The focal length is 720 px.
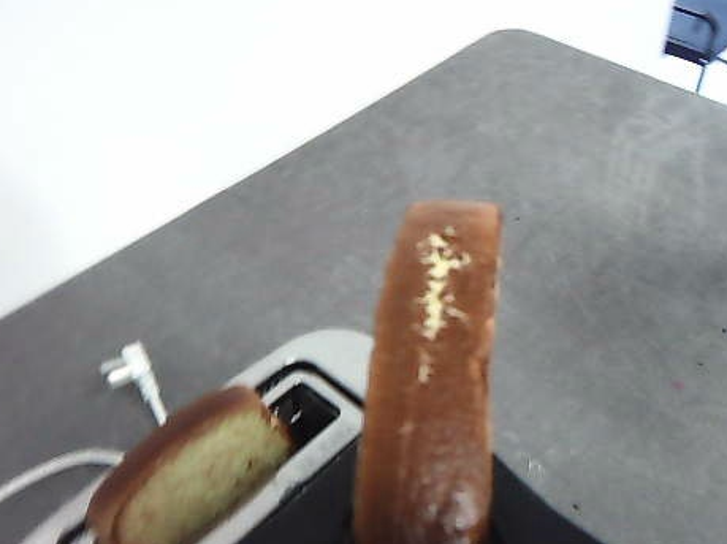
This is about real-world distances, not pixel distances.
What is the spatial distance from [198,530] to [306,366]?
0.11 m

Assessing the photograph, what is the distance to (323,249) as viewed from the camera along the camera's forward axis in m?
0.77

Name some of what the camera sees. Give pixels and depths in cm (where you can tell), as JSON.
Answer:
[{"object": "chair", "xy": [723, 22]}, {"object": "bread", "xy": [430, 396], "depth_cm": 8.8}, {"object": "toaster", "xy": [333, 355], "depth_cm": 42.9}]

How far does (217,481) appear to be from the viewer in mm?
374

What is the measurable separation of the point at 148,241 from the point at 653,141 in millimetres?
606

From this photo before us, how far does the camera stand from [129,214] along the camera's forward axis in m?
0.78

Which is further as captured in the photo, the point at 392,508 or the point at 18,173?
the point at 18,173

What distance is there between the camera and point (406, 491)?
8.4cm

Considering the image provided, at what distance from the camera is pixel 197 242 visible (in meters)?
0.78

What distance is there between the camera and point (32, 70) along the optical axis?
0.64m

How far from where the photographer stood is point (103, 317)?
71.4 cm

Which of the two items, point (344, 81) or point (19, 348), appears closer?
point (19, 348)

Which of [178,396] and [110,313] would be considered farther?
[110,313]

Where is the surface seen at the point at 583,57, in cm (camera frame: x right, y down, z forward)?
(31.5, -30.7, 102.4)

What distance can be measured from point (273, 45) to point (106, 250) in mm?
282

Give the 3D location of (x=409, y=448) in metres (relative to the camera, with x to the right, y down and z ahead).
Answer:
(0.005, 0.021, 0.085)

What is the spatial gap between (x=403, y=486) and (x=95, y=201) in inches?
28.24

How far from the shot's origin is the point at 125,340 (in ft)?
2.27
